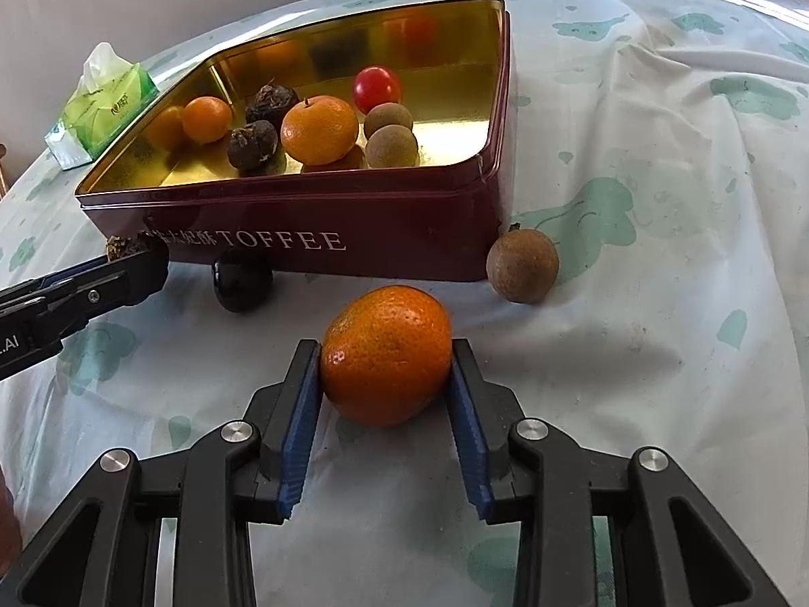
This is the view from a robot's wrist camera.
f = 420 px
[request] Trading the positions of the dark round fruit seen at (252,145) and the tangerine seen at (387,349), which of them, the dark round fruit seen at (252,145) or the tangerine seen at (387,349), moves to the right?
[reply] the dark round fruit
[request] To touch the dark round fruit seen at (252,145), would the camera have to travel farther than the tangerine seen at (387,349) is from it?
[reply] yes
[request] Placing cropped thumbnails of the dark round fruit seen at (252,145) and the tangerine seen at (387,349) side by side in their original left-to-right order, which would be at the left end, the dark round fruit seen at (252,145) or the tangerine seen at (387,349)?
[reply] the dark round fruit
